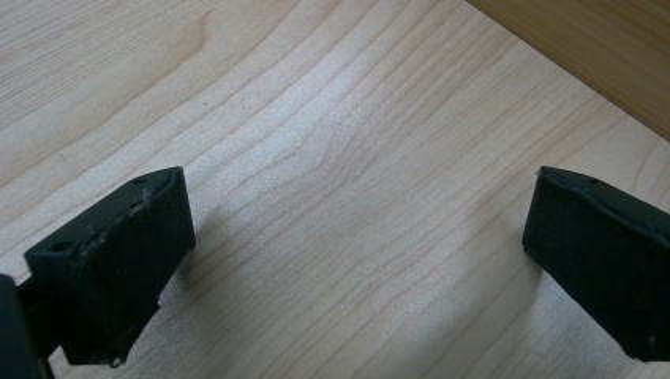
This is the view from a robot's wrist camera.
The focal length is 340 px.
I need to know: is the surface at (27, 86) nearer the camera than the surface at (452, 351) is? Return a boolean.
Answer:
false
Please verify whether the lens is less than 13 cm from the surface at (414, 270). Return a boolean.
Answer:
true
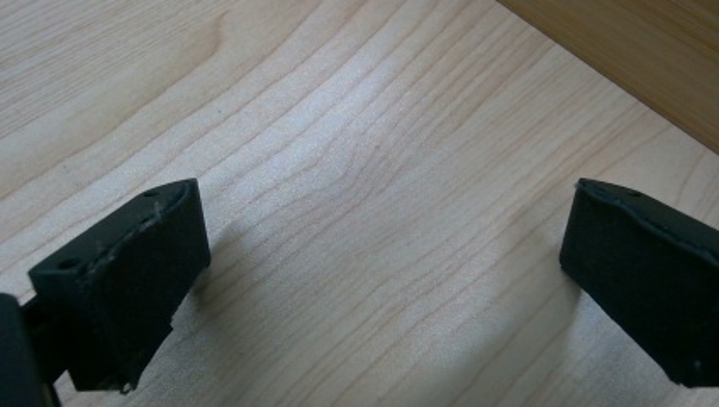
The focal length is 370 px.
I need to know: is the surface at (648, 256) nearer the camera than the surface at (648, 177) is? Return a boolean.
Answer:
true
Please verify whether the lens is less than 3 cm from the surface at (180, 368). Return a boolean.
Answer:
false
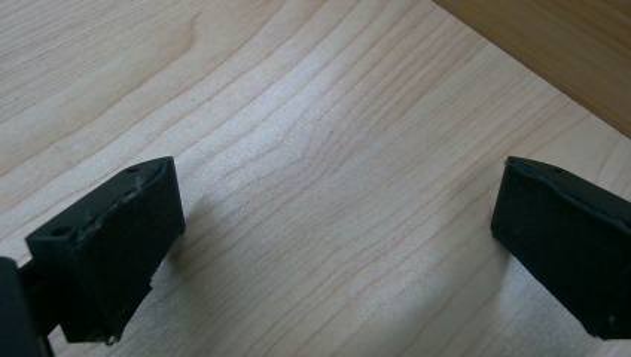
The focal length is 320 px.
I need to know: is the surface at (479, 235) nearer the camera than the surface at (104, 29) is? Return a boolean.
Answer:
true
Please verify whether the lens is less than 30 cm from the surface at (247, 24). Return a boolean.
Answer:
true
